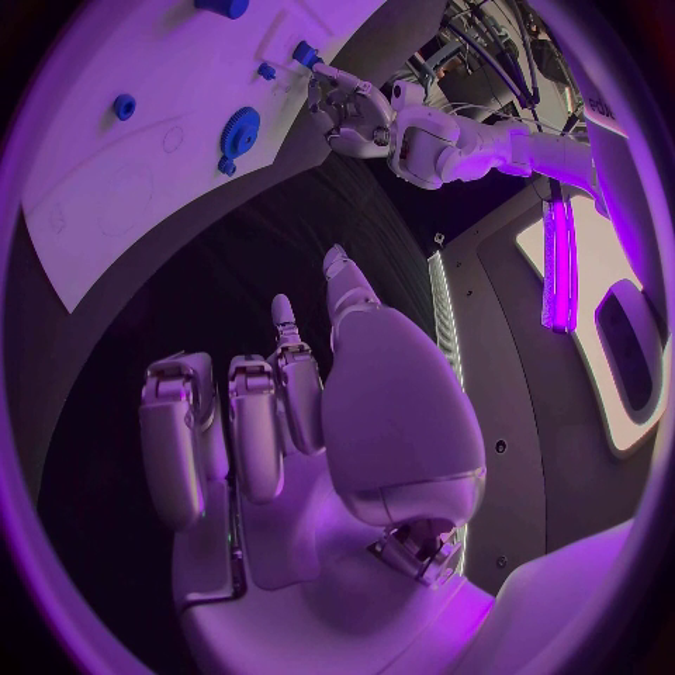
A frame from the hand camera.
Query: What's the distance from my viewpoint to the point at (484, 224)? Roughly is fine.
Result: 2.1m
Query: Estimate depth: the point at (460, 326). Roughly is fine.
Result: 1.7m
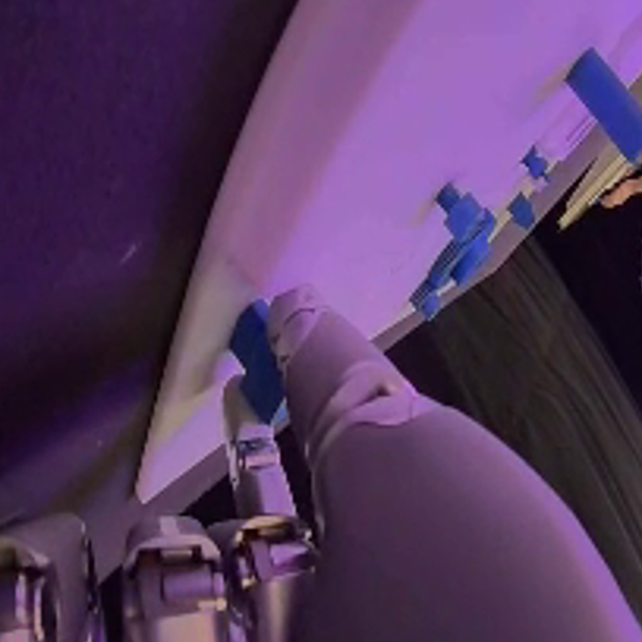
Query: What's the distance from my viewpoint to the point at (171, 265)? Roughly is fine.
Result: 0.1m
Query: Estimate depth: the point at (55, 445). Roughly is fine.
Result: 0.1m
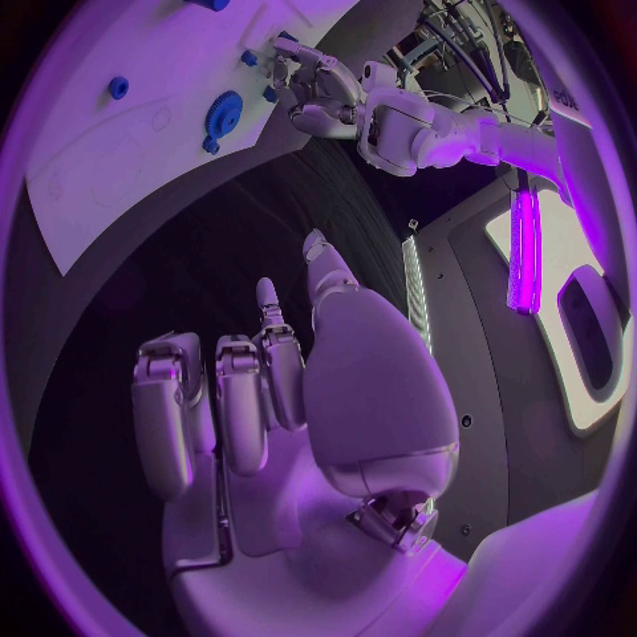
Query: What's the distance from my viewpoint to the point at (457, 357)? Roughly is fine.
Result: 1.2m
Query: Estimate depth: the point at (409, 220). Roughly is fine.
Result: 2.6m
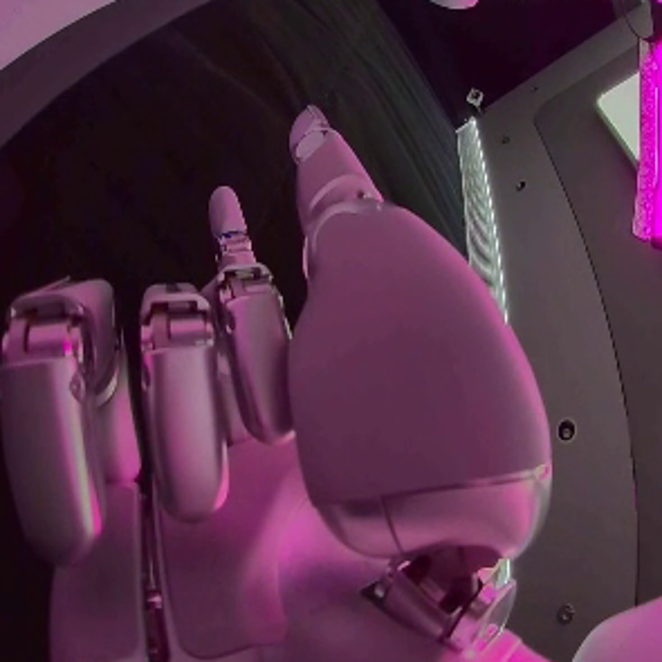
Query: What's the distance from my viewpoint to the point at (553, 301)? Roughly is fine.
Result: 1.4m
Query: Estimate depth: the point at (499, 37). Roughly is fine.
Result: 2.0m
